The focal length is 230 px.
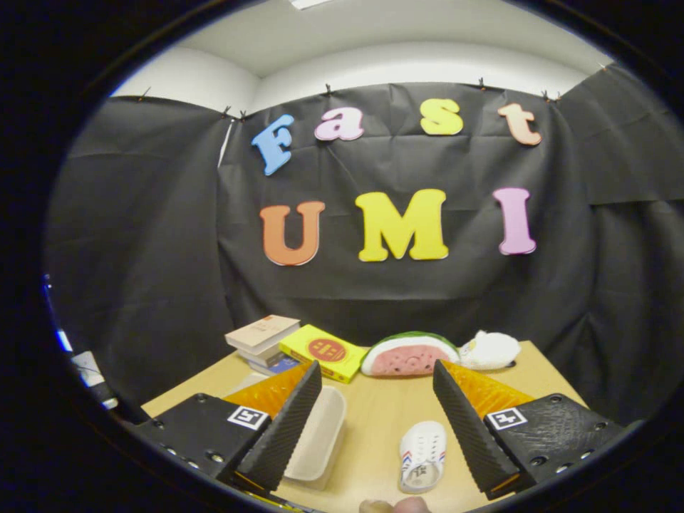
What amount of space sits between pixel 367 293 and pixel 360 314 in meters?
0.11

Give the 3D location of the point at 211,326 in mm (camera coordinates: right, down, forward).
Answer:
(-700, 398, 996)

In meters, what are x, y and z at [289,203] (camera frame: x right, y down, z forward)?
(-0.260, -0.289, 1.065)

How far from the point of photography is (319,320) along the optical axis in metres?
1.01

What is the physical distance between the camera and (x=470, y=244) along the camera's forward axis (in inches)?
31.35

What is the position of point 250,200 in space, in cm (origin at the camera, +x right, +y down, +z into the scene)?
(-50.8, -34.1, 114.4)

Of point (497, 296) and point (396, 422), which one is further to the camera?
point (497, 296)

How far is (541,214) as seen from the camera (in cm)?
67.2

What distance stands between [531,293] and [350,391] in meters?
0.84

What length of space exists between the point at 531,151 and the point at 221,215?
1.59 meters

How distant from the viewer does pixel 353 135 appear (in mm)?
944

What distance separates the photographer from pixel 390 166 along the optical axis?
0.89 meters

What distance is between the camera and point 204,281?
102.2 centimetres

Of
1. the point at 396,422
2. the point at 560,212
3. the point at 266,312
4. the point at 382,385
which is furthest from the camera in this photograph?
the point at 266,312

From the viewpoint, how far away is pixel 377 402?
47.6 cm

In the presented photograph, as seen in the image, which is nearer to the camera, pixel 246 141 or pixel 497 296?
pixel 497 296

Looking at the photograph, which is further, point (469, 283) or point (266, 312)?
point (266, 312)

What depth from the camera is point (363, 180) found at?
93.9cm

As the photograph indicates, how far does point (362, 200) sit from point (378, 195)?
73mm

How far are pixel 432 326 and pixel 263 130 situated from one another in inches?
59.47

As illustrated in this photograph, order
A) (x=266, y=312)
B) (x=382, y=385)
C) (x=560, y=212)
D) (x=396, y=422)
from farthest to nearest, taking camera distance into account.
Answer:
(x=266, y=312) → (x=560, y=212) → (x=382, y=385) → (x=396, y=422)

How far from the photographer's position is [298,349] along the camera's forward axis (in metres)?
0.65

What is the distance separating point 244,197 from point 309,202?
0.41 meters
